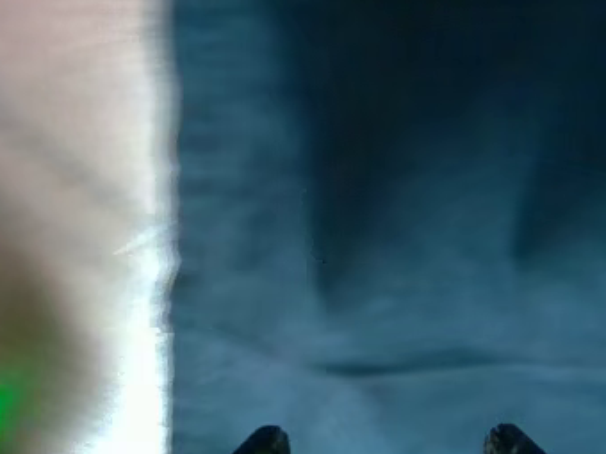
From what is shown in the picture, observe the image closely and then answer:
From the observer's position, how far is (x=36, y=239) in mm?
136

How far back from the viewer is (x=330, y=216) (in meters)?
0.122

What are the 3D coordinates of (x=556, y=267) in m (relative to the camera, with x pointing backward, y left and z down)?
(-0.121, -0.056, 0.009)

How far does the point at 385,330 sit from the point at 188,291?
0.152ft

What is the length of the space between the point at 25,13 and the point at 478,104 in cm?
8.3

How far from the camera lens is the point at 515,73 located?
0.103 meters

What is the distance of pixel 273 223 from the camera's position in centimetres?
12.5

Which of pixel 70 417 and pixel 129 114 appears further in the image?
pixel 70 417

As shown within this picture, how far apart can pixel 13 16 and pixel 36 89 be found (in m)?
0.013

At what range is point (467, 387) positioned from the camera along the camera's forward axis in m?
0.141

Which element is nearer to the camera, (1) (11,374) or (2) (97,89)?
(2) (97,89)

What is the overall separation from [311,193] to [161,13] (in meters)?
0.042

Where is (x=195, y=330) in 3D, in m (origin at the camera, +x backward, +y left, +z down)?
(-0.142, 0.025, 0.025)

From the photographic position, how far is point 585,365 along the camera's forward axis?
5.24 inches

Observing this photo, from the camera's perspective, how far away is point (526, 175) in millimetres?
112

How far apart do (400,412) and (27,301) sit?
0.094 metres

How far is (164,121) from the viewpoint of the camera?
11.8cm

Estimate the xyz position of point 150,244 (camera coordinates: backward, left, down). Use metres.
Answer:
(-0.132, 0.032, 0.004)

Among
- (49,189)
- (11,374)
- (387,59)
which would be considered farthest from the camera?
(11,374)

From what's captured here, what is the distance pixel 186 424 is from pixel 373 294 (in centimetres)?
6.7

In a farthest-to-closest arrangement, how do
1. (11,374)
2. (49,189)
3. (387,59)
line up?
(11,374) > (49,189) > (387,59)

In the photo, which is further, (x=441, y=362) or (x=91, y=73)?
(x=441, y=362)

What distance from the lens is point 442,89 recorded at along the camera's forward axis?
0.107 m
